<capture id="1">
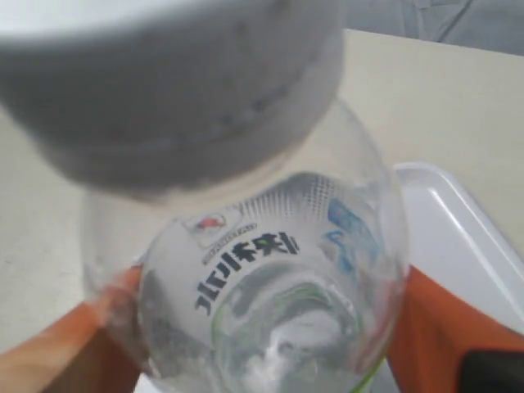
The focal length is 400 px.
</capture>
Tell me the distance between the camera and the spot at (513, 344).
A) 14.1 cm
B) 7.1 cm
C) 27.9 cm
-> B)
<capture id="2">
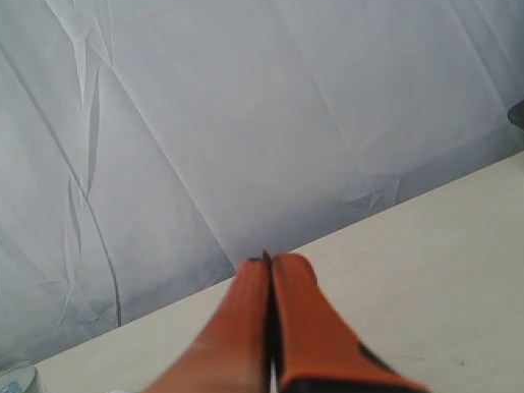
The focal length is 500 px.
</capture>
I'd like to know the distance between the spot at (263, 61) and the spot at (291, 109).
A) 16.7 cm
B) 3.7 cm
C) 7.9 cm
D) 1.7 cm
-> C)
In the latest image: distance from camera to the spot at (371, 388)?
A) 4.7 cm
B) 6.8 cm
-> B)
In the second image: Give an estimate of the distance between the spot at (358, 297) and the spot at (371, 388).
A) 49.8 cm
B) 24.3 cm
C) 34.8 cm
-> A)
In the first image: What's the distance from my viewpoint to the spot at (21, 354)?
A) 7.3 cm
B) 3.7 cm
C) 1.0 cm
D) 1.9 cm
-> A)
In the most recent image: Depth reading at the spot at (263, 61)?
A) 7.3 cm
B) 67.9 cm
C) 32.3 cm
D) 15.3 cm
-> B)
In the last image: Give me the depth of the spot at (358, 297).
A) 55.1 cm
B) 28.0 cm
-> A)
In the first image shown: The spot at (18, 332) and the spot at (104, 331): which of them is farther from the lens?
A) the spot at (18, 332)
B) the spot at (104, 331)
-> A)
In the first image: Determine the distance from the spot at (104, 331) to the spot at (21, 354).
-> 1.6 cm
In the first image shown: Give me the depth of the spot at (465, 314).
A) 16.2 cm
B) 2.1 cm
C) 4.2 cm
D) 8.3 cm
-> D)
